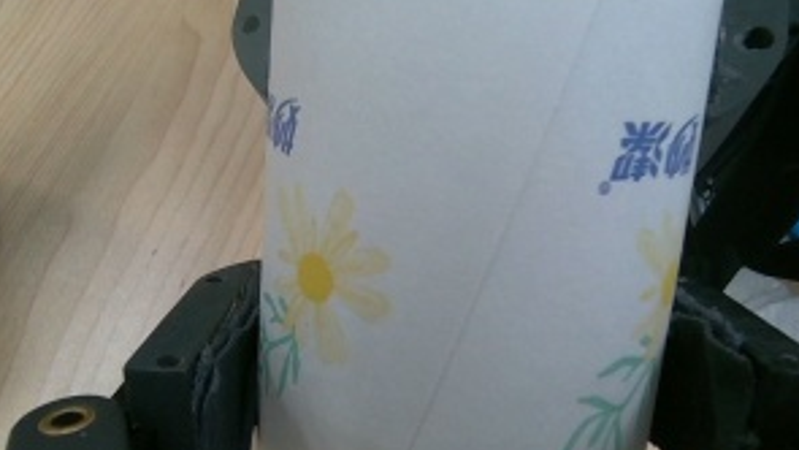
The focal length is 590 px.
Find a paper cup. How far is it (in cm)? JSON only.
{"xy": [486, 93], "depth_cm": 5.9}
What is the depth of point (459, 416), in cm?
6.9
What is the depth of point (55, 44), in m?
0.267
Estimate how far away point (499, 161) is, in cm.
6.0
